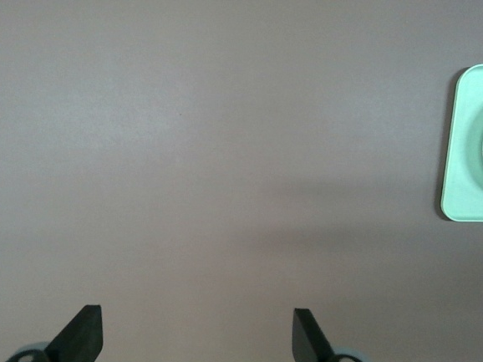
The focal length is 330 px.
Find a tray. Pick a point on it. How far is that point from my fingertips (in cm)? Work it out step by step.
Where the fingertips would meet: at (197, 326), depth ≈ 16.4 cm
Tray: at (459, 150), depth ≈ 55.8 cm
Ahead = object depth - fingertip depth = 55.8 - 16.4 = 39.4 cm
Right of the fingertips ≈ 42.9 cm
Down from the fingertips ≈ -15.5 cm
Straight-line distance = √(ahead² + right² + down²) = √(39.4² + 42.9² + (-15.5)²) = 60.3 cm
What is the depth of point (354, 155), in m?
0.57
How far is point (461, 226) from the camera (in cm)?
58.8
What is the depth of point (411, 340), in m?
0.63
